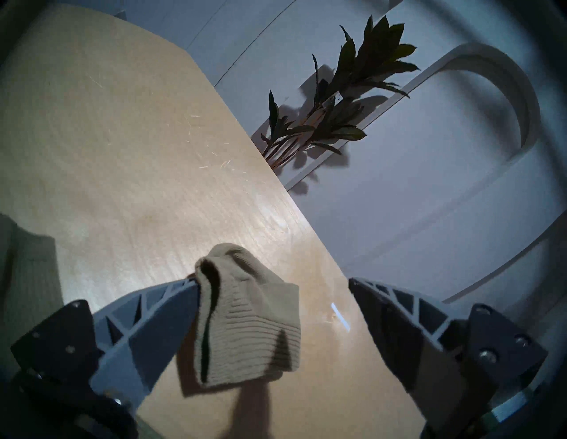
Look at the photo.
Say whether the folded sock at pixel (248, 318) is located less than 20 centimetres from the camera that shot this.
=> Yes
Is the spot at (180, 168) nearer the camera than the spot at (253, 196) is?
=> Yes
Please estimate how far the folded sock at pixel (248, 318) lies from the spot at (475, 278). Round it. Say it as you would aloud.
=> One hundred sixty-eight centimetres
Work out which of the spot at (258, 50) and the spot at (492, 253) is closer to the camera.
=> The spot at (492, 253)
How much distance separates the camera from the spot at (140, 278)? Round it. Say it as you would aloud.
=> Thirteen centimetres
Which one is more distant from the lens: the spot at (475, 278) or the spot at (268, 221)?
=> The spot at (475, 278)
